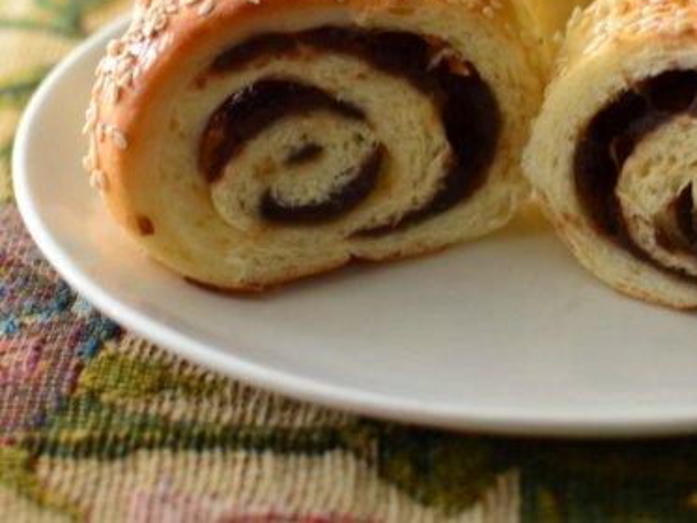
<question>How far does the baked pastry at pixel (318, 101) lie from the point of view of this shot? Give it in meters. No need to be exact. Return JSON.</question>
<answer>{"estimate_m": 0.37}</answer>
